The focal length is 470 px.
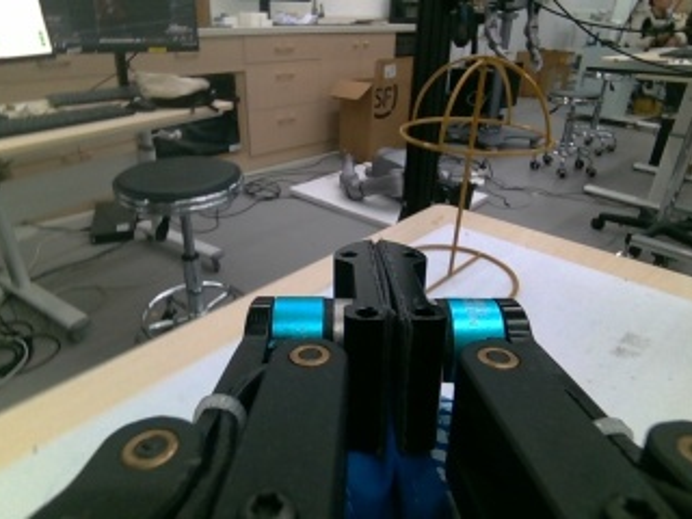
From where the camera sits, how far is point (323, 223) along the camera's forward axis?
2.299 meters

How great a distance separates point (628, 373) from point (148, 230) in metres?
2.046

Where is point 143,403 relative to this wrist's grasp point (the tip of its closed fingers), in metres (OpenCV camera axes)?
(-0.178, 0.115, 0.279)

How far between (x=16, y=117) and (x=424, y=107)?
1.186m

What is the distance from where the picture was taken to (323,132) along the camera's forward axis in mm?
3289

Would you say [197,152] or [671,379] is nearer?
[671,379]

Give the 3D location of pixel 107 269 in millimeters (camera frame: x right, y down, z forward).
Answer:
(-964, 39, 1857)

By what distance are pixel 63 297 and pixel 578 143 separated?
132.93 inches

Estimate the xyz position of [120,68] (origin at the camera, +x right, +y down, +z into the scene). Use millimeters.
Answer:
(-857, -726, 1742)

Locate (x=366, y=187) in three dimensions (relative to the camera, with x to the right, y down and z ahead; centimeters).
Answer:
(10.4, -37.7, 244.9)

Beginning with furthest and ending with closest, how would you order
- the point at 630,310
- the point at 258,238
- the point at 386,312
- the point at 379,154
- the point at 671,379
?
1. the point at 379,154
2. the point at 258,238
3. the point at 630,310
4. the point at 671,379
5. the point at 386,312

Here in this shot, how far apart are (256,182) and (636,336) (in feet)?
8.298

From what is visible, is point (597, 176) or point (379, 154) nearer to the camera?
point (379, 154)

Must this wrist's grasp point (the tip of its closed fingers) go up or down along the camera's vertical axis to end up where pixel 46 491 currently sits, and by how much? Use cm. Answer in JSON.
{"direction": "down", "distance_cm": 15.4}

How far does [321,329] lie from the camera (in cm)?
8.6

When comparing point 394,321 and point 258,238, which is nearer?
point 394,321

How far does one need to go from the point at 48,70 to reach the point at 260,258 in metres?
1.291

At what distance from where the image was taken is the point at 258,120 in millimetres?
2911

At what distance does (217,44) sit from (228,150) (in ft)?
1.966

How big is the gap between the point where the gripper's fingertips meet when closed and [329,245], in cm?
198.3

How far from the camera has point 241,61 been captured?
2.703 m

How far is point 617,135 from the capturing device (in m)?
4.079

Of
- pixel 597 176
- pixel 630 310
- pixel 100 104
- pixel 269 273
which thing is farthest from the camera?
pixel 597 176

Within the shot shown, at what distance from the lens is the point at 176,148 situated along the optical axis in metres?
2.660

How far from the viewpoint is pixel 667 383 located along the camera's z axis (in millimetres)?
432

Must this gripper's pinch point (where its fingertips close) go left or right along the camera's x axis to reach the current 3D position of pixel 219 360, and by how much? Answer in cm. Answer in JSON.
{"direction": "left", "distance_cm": 12.7}

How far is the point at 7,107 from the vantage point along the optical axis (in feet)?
4.852
